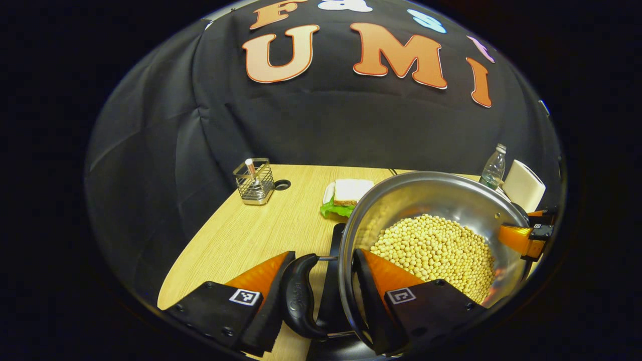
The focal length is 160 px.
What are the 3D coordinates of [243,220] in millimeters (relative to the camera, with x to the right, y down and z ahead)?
(-188, 107, 348)

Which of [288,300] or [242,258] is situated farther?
[242,258]

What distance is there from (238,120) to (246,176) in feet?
1.381

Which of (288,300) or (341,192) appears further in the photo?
(341,192)

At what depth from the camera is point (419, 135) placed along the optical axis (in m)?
0.507

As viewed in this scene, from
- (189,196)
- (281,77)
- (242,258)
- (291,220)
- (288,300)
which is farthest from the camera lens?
(189,196)

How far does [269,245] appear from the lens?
287mm

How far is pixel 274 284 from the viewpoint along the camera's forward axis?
0.268ft

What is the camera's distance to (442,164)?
562 mm

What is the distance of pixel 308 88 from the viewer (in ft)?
1.559

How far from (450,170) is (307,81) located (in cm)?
74.7

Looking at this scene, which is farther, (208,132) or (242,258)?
(208,132)

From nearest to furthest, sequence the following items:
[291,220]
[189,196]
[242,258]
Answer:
[242,258] < [291,220] < [189,196]

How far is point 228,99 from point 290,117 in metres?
0.304

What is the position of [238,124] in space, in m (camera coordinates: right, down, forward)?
(-0.360, -0.288, 0.598)

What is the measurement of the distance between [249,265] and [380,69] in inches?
27.90

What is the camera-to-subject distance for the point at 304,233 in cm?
31.8

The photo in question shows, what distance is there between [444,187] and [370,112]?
42.8cm

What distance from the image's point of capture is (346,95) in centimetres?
47.7

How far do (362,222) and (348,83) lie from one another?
1.715 feet

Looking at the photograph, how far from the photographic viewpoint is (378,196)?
0.541 feet

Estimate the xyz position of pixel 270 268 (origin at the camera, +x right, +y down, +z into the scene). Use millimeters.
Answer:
(-40, 76, 104)

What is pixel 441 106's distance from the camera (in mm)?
405
